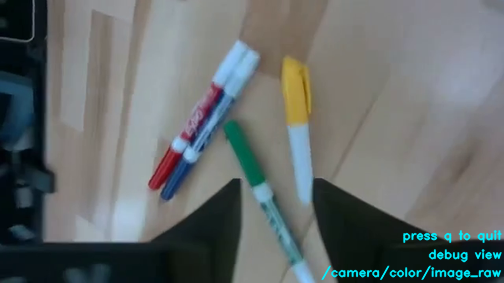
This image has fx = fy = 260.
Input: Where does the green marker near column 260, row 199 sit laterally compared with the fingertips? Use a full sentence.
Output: For the fingers to line up with the green marker near column 260, row 199, the hand should shift 6 millimetres to the left.
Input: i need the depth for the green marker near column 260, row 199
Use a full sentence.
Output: The distance between the lens and the green marker near column 260, row 199 is 169 millimetres.
